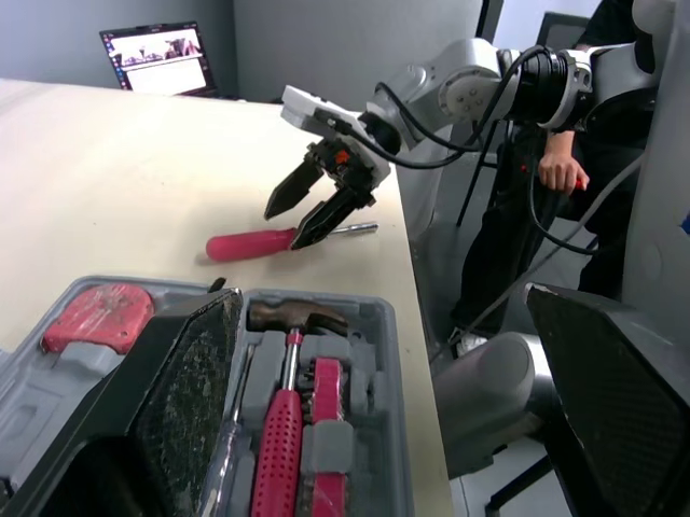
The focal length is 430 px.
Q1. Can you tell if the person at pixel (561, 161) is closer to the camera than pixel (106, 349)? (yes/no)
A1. No

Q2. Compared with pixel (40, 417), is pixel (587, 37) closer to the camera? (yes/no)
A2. No

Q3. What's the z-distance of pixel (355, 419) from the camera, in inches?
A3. 10.0in

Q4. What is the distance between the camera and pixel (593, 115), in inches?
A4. 13.1in

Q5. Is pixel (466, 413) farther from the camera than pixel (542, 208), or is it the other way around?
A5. Pixel (542, 208)

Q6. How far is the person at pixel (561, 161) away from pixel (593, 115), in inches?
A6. 27.6in

